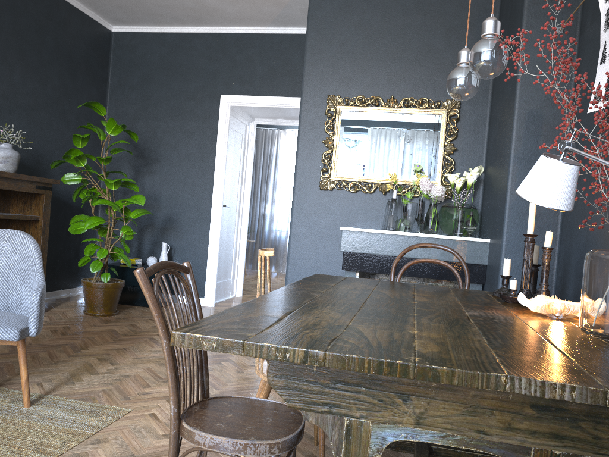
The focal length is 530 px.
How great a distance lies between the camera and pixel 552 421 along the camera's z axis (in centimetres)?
107

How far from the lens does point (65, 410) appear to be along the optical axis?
246cm

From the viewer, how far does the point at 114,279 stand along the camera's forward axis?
497cm

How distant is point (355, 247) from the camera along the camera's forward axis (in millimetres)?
3652

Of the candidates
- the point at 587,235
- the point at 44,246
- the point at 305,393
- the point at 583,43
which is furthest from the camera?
the point at 44,246

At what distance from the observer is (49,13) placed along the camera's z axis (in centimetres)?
493

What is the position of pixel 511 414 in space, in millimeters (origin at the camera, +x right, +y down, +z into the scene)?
(429, 367, 1091)

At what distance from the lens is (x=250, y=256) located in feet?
34.1

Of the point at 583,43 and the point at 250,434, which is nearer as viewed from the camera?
the point at 250,434

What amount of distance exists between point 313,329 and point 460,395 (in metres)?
0.34

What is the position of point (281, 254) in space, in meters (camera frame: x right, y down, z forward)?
(-0.45, 0.35, 10.29)

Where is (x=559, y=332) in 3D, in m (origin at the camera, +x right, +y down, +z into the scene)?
(0.70, 0.26, 1.45)

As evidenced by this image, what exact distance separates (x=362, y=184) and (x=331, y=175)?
26 centimetres

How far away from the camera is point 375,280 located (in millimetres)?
2518

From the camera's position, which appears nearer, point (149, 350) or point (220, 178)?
point (149, 350)

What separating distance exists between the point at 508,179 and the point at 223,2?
338 centimetres

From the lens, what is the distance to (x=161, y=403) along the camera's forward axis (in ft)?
8.74

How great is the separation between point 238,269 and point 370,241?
10.6 feet

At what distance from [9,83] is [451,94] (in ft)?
13.7

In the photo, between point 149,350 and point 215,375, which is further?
point 149,350

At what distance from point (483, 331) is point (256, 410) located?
69cm

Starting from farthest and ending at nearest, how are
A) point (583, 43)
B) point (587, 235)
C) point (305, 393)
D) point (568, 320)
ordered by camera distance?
1. point (583, 43)
2. point (587, 235)
3. point (568, 320)
4. point (305, 393)

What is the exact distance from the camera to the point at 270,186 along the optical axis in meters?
10.3
